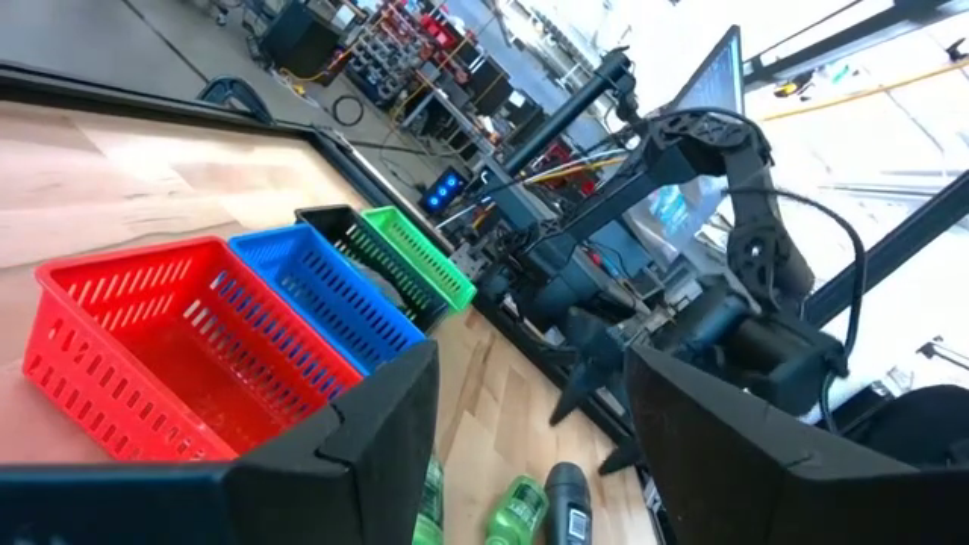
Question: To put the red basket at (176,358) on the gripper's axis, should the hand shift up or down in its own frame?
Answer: down

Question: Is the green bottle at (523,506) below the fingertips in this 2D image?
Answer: yes

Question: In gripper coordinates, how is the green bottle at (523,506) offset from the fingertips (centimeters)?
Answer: 1.9 centimeters right, then 27.7 centimeters down, then 23.6 centimeters forward

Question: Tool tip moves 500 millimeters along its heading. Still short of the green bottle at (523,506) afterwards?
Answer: no

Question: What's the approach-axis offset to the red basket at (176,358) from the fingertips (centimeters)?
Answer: 17.2 centimeters

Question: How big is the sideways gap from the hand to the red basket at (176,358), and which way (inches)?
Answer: 8.1 inches left

